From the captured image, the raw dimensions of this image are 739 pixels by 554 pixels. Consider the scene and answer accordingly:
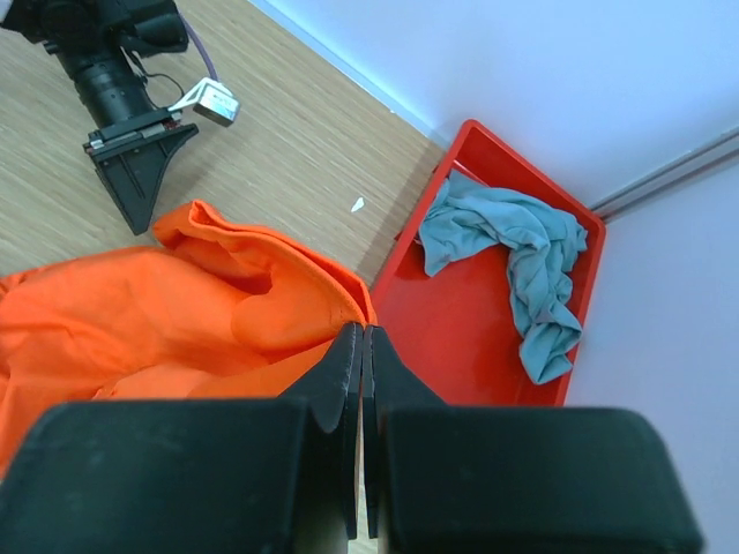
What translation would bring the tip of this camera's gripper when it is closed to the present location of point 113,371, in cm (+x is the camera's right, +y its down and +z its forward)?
(-23.5, 6.9, 26.5)

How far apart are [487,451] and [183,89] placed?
2.175 feet

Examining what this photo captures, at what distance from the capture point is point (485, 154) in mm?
706

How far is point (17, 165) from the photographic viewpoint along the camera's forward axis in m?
0.481

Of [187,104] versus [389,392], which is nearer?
[389,392]

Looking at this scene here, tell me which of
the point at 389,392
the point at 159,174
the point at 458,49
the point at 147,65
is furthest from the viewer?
the point at 458,49

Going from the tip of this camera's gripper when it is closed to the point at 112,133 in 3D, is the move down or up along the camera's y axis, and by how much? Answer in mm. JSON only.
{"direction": "up", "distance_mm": 154}

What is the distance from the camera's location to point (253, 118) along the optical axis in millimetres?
616

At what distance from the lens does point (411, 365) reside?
596mm

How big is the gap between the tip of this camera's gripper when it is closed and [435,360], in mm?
482

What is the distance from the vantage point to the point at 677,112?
0.575 m

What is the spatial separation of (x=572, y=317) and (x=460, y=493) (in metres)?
0.639

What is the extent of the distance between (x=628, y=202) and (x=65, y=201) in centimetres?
76.2

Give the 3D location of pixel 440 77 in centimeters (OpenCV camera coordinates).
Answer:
(10.4, -29.9, 67.8)

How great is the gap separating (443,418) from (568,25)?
65.0 centimetres

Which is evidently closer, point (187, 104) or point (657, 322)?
point (187, 104)

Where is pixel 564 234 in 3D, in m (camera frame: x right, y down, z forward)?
(0.290, -0.063, 0.677)

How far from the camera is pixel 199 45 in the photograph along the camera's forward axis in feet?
1.914

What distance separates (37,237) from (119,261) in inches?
5.16

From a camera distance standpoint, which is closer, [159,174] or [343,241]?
[159,174]

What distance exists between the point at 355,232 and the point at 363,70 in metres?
0.282

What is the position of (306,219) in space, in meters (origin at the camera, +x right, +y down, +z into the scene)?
(-0.086, -0.075, 0.601)

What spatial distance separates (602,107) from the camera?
2.004 ft

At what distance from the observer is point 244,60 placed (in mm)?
639

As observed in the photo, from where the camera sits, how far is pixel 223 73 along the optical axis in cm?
61.9

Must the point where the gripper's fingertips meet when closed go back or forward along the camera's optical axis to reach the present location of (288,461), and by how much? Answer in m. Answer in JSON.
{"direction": "back", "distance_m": 0.114}

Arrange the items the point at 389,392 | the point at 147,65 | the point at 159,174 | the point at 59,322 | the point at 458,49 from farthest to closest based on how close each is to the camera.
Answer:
1. the point at 458,49
2. the point at 147,65
3. the point at 159,174
4. the point at 59,322
5. the point at 389,392
